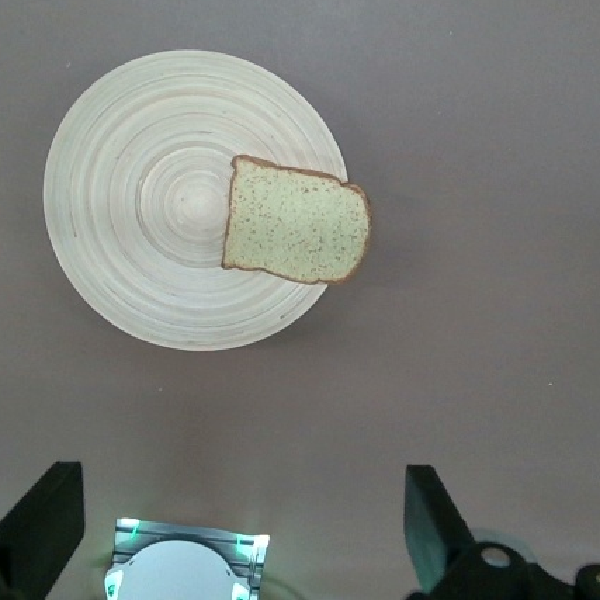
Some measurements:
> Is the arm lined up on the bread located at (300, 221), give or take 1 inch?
Nope.
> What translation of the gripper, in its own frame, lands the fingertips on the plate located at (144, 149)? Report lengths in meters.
0.126 meters left / 0.147 meters up / 0.387 meters forward.
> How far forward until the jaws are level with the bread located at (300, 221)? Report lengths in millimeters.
Approx. 372 millimeters.
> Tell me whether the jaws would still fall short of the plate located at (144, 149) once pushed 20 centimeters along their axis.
Yep.
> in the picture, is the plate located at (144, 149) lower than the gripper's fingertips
Nope.
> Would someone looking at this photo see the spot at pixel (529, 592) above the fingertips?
Nope.
